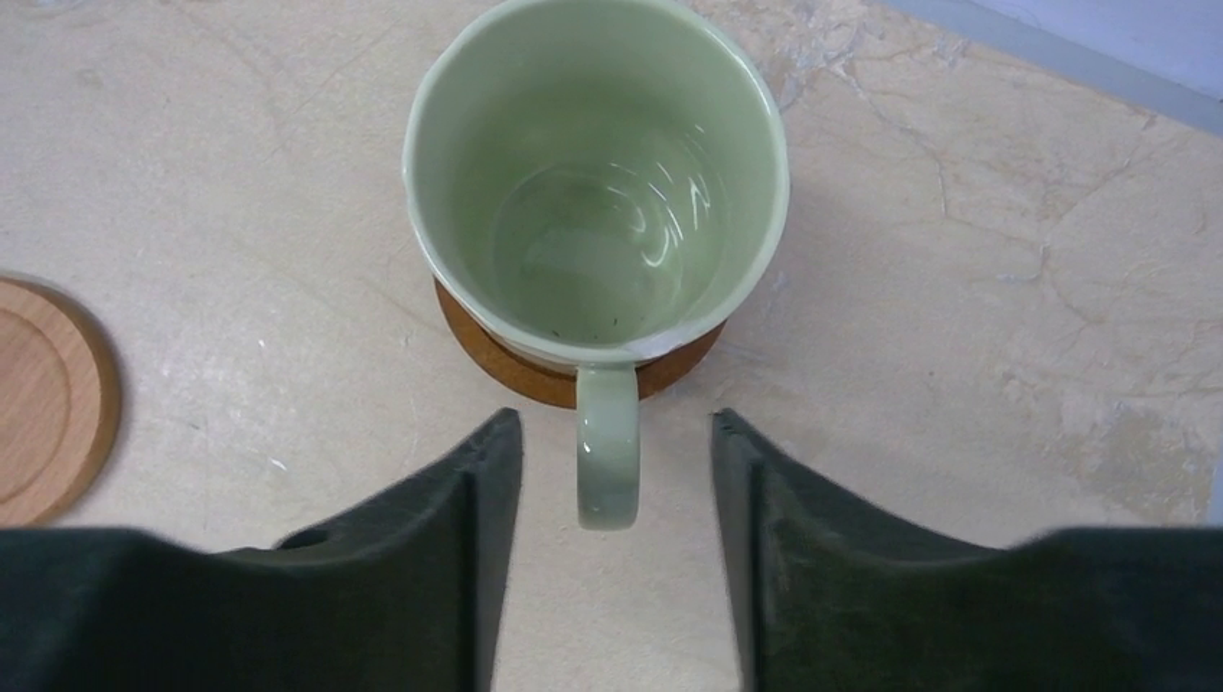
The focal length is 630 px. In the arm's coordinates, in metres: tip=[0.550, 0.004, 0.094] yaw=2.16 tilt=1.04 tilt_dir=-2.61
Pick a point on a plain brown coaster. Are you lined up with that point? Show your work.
Plain brown coaster: pixel (56, 359)
Going straight down, the gripper lands at: (616, 419)
Gap right in the image ≈ -0.182 m
Gap up in the image ≈ 0.023 m
Image right, in the arm's axes = (cos(yaw), sin(yaw)) = (cos(2.16), sin(2.16)) = (-0.556, 0.831)
Image up, in the arm's axes = (-sin(yaw), cos(yaw)) = (-0.831, -0.556)
Move = gap right × image right + gap up × image up = -0.182 × (-0.556, 0.831) + 0.023 × (-0.831, -0.556) = (0.082, -0.164) m
New position = tip + move = (0.550, 0.004) + (0.082, -0.164) = (0.632, -0.160) m
Length of the move = √(0.082² + (-0.164)²) = 0.183 m
Lined up (within 0.02 m)? 0.183 ≥ 0.02, so no
